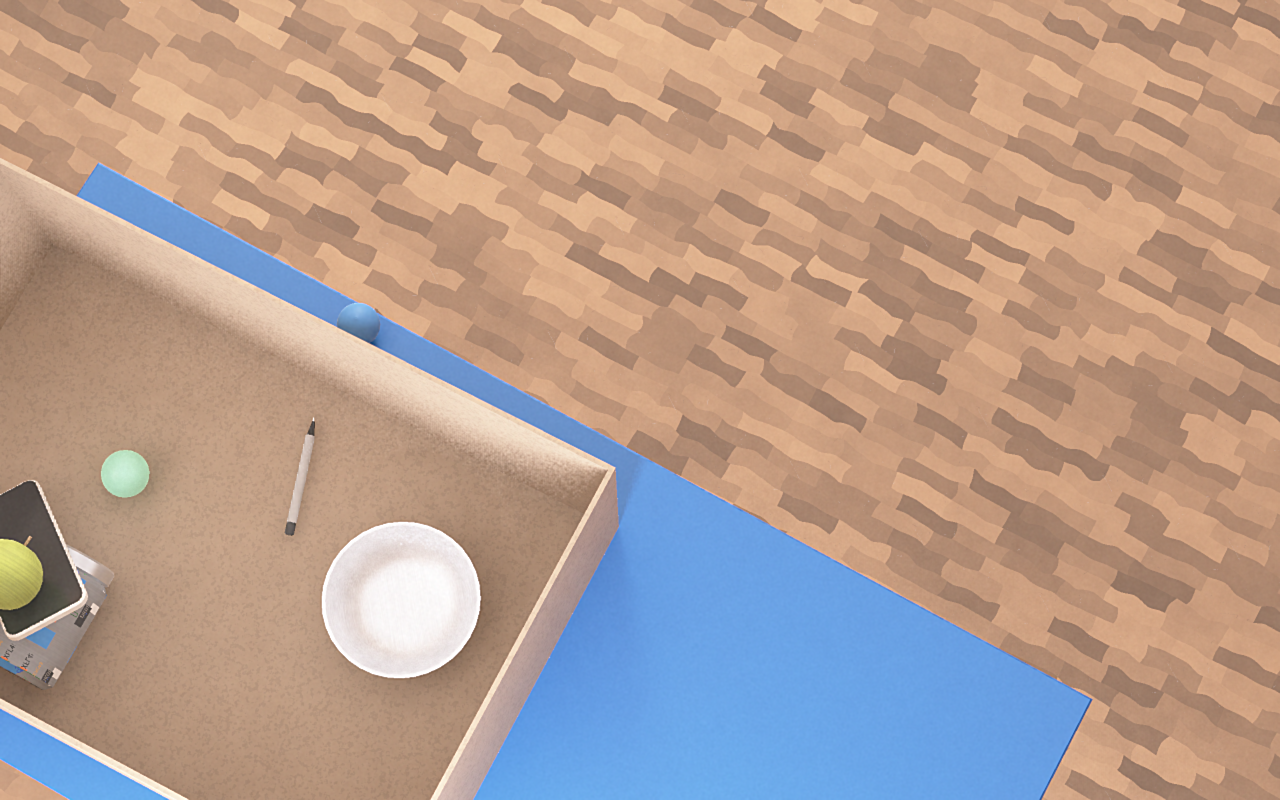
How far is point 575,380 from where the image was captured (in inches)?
124.27

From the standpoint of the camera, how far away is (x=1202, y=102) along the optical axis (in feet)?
10.69

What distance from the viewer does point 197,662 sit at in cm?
219.0

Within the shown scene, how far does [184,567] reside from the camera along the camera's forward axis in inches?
87.15

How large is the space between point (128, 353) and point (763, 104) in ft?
4.03

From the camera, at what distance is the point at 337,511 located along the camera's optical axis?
7.306ft

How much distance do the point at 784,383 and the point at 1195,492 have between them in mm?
539

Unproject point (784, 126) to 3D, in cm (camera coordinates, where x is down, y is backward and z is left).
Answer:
(-36.2, -325.0, -19.1)

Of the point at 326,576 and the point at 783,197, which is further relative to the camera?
the point at 783,197

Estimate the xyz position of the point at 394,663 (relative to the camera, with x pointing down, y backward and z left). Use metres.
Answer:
(0.234, -2.173, 0.218)

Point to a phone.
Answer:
[53,556]

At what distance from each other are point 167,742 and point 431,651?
24.6 cm

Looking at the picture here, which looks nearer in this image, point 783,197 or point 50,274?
point 50,274

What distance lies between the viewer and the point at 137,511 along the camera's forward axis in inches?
87.71

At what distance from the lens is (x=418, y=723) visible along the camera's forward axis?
2174mm

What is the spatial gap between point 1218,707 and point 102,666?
1.47 m

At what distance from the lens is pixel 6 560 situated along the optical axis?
6.777 feet

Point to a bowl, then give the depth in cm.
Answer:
(401, 600), 220.0 cm
